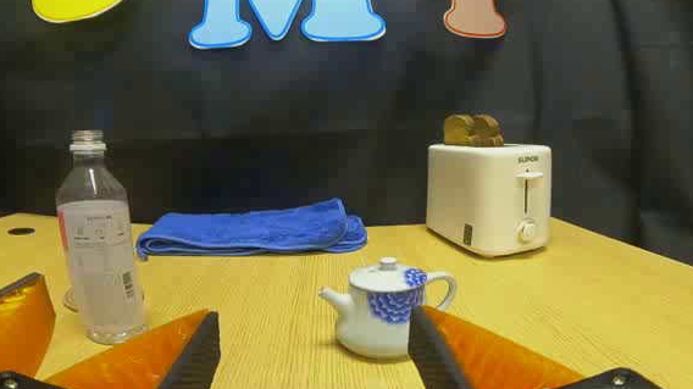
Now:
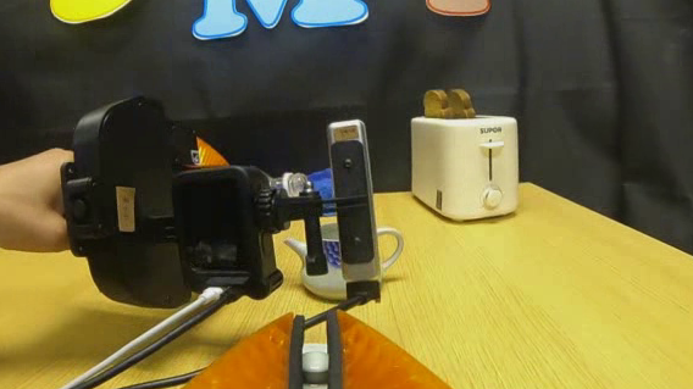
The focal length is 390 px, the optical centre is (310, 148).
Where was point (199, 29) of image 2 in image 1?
[197, 37]
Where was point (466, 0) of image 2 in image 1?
[484, 21]
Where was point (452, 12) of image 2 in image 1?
[469, 33]
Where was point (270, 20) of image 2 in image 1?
[277, 30]
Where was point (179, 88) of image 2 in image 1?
[170, 101]
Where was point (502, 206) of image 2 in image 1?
[535, 240]
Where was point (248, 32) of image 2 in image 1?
[251, 42]
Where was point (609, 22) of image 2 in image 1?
[624, 49]
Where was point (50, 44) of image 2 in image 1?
[29, 44]
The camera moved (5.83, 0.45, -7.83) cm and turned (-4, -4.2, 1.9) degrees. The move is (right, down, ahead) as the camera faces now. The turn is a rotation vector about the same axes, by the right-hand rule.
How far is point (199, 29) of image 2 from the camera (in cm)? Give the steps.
Same point in image 1: (197, 37)
Lens distortion: too large to triangulate
Depth by eye ≈ 72.7 cm
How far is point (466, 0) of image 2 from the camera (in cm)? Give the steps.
Same point in image 1: (484, 21)
Lens distortion: too large to triangulate
Depth by eye ≈ 71.9 cm
